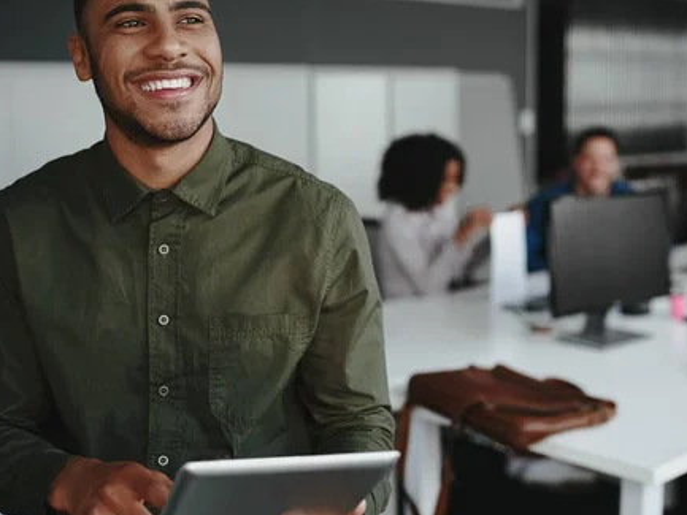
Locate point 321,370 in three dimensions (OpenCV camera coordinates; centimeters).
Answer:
(-4, 18, 162)

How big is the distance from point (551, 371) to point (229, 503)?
5.76 ft

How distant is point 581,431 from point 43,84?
345 cm

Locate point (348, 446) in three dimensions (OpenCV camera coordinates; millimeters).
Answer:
(8, 296, 1567)

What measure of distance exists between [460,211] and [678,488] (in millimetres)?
3683

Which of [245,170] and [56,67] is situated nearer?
[245,170]

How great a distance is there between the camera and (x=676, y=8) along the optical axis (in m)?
11.8

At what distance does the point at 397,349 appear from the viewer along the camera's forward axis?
10.3ft

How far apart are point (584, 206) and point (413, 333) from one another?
72cm

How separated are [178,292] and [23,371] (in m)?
0.27

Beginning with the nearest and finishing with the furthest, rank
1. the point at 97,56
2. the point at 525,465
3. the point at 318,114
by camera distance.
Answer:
the point at 97,56 → the point at 525,465 → the point at 318,114

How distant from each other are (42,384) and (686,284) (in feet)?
10.6

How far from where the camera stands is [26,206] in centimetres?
158

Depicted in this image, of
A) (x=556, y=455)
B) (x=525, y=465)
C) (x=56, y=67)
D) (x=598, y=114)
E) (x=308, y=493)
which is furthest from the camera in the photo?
(x=598, y=114)

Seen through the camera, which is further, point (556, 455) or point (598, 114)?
point (598, 114)

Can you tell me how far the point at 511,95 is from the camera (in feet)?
25.8

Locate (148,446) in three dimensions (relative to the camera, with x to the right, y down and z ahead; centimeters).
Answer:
(-31, 30, 158)

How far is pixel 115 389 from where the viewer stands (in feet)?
5.15

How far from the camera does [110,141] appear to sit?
1624 millimetres

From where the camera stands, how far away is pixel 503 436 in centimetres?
232

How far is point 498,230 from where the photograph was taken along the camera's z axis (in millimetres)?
3634

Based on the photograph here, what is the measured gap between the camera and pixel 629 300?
10.3 ft

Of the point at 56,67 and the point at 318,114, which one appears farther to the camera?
the point at 318,114
